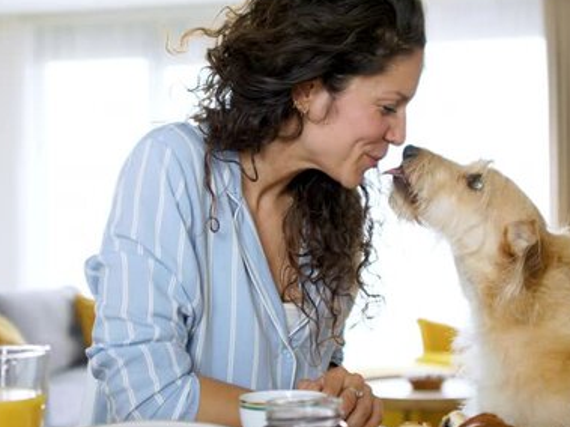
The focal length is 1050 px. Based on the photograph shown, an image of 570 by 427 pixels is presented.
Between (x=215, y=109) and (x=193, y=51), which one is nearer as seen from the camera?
(x=215, y=109)

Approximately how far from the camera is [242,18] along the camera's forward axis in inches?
67.1

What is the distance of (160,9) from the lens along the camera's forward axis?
762 cm

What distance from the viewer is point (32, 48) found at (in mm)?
7805

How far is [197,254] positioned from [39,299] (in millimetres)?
4780

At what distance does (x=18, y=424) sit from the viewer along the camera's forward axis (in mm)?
959

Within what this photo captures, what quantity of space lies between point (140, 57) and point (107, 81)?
306 mm

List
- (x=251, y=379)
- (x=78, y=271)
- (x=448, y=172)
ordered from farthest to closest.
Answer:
(x=78, y=271) → (x=448, y=172) → (x=251, y=379)

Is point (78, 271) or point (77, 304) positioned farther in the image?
point (78, 271)

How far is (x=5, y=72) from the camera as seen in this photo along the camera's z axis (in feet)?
25.9

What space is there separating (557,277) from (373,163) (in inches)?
18.1

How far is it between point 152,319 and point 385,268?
5.55m

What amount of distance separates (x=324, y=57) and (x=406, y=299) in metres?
5.75

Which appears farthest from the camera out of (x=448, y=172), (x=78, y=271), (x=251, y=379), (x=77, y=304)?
(x=78, y=271)

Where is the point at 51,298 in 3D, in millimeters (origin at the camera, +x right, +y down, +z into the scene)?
(-1394, 508, 6324)

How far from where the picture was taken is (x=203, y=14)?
7.55 metres

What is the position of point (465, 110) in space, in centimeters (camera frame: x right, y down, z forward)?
(124, -71, 713)

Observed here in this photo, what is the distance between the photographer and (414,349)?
286 inches

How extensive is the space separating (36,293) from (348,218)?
182 inches

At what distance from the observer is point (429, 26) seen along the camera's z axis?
7.18 metres

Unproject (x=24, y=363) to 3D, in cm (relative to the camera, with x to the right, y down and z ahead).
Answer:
(-24, 14, 96)

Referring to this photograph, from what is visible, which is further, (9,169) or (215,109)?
(9,169)

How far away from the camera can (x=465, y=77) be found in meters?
7.13
